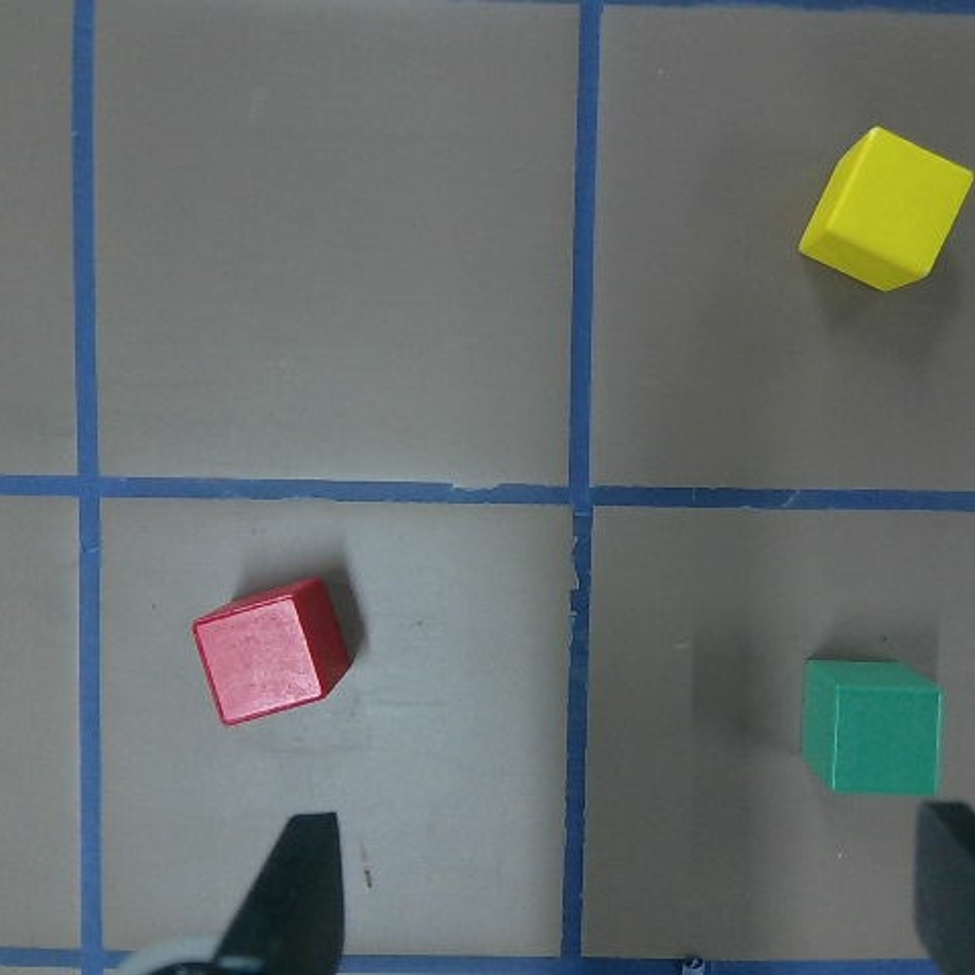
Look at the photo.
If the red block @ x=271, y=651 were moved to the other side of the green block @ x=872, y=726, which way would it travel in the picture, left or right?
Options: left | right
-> right
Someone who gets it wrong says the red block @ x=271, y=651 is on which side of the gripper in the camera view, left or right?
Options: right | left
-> right
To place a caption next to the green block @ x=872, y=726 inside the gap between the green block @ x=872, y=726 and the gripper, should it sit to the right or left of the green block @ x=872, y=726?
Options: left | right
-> left
